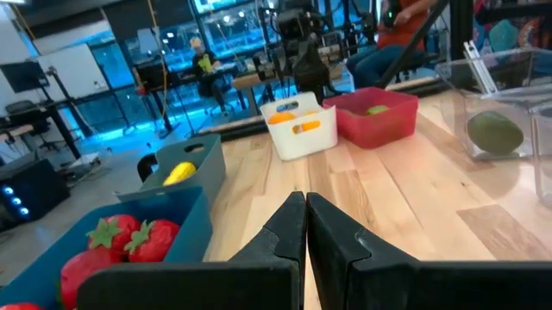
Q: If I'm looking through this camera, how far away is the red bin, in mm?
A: 498 millimetres
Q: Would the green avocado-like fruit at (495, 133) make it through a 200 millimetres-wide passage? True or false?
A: true
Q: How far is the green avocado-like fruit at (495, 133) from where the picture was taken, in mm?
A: 368 millimetres
